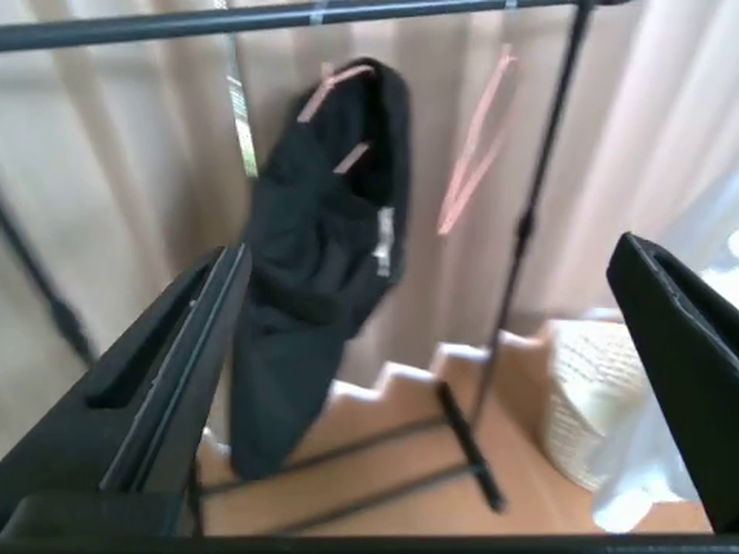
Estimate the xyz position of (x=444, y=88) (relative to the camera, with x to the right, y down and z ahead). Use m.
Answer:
(0.139, -0.352, 0.941)

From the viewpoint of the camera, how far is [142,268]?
102.6 cm

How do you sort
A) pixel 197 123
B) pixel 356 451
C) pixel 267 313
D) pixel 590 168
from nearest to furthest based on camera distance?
1. pixel 267 313
2. pixel 197 123
3. pixel 590 168
4. pixel 356 451

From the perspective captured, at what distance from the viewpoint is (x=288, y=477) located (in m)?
1.407

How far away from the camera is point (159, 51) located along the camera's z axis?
2.543ft

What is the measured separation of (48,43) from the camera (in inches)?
19.57

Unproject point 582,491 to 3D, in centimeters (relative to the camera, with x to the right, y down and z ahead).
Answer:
(58.3, 58.8, 136.1)

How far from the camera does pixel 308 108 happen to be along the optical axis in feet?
1.922

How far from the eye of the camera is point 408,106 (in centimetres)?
77.4

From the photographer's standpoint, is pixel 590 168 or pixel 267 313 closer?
pixel 267 313

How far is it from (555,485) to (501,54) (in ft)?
3.689

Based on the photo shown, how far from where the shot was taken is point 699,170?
1347mm

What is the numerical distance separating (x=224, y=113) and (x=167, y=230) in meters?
0.251

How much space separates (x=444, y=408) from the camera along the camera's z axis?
1.551m

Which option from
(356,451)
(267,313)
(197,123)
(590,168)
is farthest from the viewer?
(356,451)

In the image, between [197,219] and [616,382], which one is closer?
[197,219]

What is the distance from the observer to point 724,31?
1040 mm

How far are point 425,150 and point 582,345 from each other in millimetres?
764

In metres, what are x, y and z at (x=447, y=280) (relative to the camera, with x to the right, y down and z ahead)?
(0.203, 0.009, 1.327)

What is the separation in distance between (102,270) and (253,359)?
0.510m

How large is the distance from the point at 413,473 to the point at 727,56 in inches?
50.53

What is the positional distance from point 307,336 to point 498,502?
0.880 metres

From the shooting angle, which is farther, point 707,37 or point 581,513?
point 581,513
